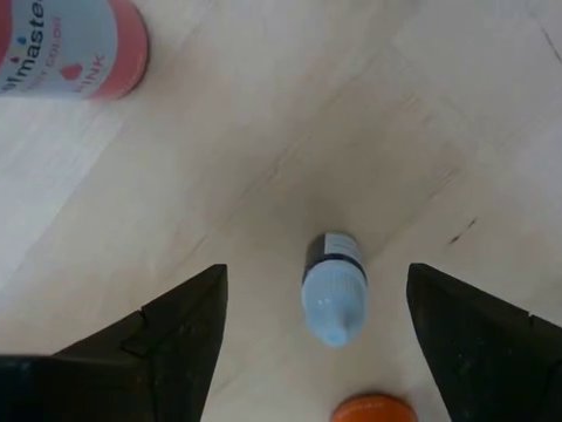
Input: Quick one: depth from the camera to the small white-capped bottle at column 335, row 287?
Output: about 10.1 centimetres
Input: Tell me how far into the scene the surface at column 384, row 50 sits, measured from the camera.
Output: about 11.4 centimetres
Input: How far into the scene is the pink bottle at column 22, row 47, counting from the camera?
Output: about 7.1 centimetres
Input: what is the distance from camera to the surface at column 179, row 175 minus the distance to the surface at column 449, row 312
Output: about 5.6 centimetres
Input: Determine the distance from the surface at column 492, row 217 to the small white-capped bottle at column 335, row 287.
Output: about 6.1 centimetres
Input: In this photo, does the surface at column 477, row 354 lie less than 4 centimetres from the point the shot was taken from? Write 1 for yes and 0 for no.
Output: 0
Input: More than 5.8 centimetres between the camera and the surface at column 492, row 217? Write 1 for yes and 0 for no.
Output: 1
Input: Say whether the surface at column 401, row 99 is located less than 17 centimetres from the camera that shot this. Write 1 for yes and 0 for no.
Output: 1
